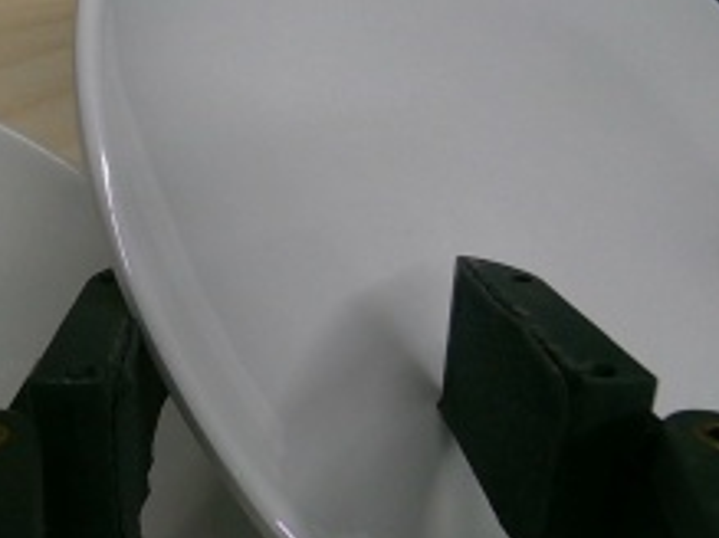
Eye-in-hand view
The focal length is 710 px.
Which sits closer to the camera, the spot at pixel x=244, y=300 or the plate seen at x=408, y=136, in this frame? Answer: the spot at pixel x=244, y=300
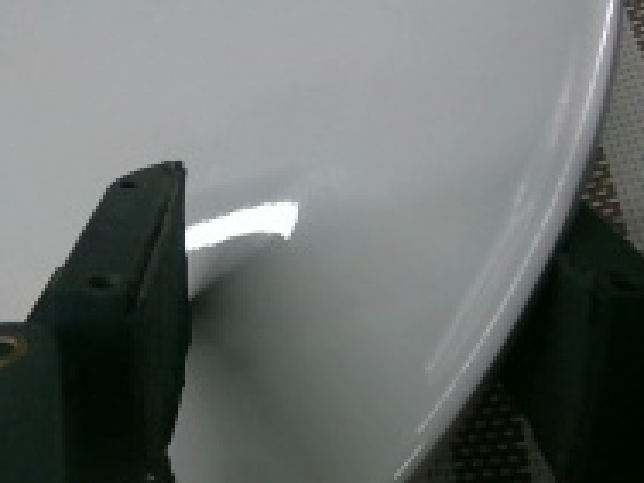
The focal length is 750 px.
Which sits closer to the camera, the spot at pixel x=35, y=262 or the spot at pixel x=357, y=429, in this frame? Answer: the spot at pixel x=357, y=429
